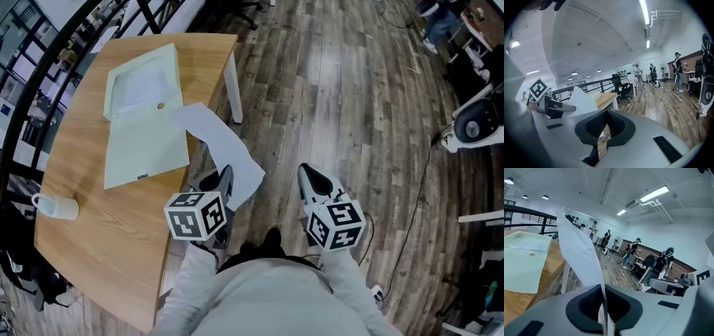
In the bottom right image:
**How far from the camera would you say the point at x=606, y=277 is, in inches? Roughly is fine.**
Approx. 67 in.

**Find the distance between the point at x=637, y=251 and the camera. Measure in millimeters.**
Approx. 3307 mm.

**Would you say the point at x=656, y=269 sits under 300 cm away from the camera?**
Yes.

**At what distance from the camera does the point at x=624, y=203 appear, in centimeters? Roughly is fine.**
Approx. 353 cm.

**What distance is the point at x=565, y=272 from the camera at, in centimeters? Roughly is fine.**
Approx. 61 cm.

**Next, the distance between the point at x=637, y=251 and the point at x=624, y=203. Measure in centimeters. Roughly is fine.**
Approx. 312 cm.

